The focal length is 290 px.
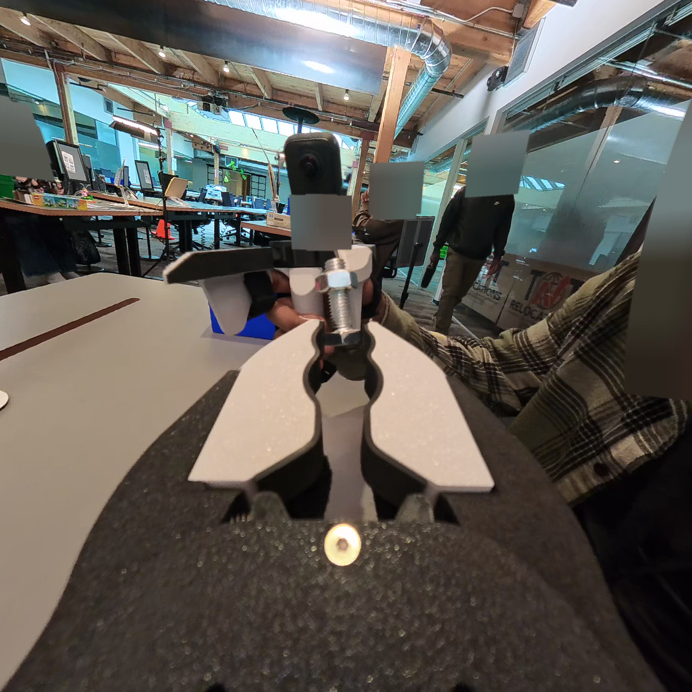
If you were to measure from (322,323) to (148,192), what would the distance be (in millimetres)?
4584

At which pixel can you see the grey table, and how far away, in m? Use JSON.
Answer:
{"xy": [93, 374], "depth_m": 0.351}

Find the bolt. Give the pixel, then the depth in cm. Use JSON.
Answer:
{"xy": [340, 305], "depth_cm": 11.9}

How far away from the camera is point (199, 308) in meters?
0.611

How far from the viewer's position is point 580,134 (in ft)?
8.177

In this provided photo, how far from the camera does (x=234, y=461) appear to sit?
66 mm

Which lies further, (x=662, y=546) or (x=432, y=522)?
(x=662, y=546)

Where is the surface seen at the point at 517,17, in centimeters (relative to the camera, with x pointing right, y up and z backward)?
(173.9, 334.0, -295.1)

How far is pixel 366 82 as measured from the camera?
348.1 cm

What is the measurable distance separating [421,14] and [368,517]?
4.216m

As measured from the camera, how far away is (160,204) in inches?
115.31

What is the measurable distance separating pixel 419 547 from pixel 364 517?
8.82 inches

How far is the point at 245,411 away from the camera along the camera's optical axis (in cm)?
7.9

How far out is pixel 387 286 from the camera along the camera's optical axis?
14.352 feet

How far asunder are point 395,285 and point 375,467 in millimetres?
4690

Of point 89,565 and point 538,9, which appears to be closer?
point 89,565

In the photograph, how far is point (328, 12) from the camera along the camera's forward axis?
270.9cm

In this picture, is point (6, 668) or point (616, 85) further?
point (616, 85)

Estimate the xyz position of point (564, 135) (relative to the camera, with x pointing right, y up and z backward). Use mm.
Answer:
(1983, 1914, -2638)

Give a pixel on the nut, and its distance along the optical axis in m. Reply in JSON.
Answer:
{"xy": [336, 279], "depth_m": 0.117}
